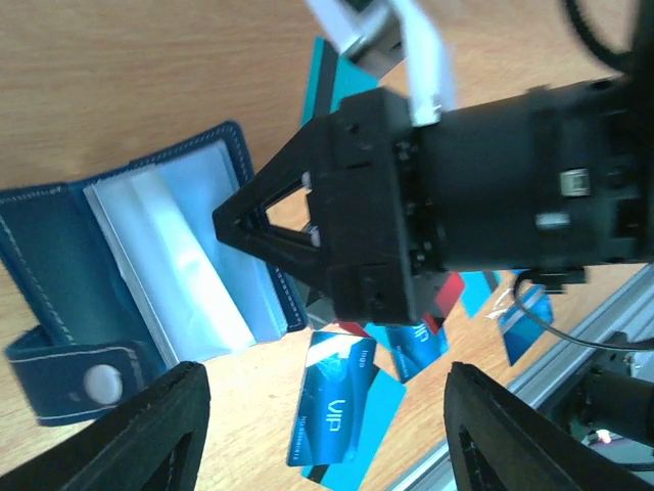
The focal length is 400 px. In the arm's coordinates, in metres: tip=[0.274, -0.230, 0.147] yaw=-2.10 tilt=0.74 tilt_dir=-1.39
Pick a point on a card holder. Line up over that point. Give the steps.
Card holder: at (55, 251)
Where the gripper would land: (194, 314)
Error right in the picture ≈ -0.054 m
Error up in the picture ≈ 0.029 m
Picture right, in the arm's axes = (cos(yaw), sin(yaw)) = (cos(-2.10), sin(-2.10)) = (-0.505, -0.863)
Picture up, in the arm's axes = (-sin(yaw), cos(yaw)) = (0.863, -0.505)
Move = error right * picture right + error up * picture up = -0.054 * (-0.505, -0.863) + 0.029 * (0.863, -0.505) = (0.052, 0.032) m
New position = tip + move = (0.274, -0.230) + (0.052, 0.032) = (0.326, -0.198) m
Distance to move = sqrt(0.052^2 + 0.032^2) = 0.061 m
Lined up to begin with (within 0.02 m)? 0.061 >= 0.02, so no
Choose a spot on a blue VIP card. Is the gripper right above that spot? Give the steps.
Blue VIP card: at (337, 383)
Where the gripper would land: (194, 314)
Error right in the picture ≈ 0.103 m
Error up in the picture ≈ -0.059 m
Picture right, in the arm's axes = (cos(yaw), sin(yaw)) = (cos(-2.10), sin(-2.10)) = (-0.505, -0.863)
Picture up, in the arm's axes = (-sin(yaw), cos(yaw)) = (0.863, -0.505)
Move = error right * picture right + error up * picture up = 0.103 * (-0.505, -0.863) + (-0.059) * (0.863, -0.505) = (-0.103, -0.059) m
New position = tip + move = (0.274, -0.230) + (-0.103, -0.059) = (0.171, -0.289) m
Distance to move = sqrt((-0.103)^2 + (-0.059)^2) = 0.119 m
Lined up (within 0.02 m)? 0.119 >= 0.02, so no
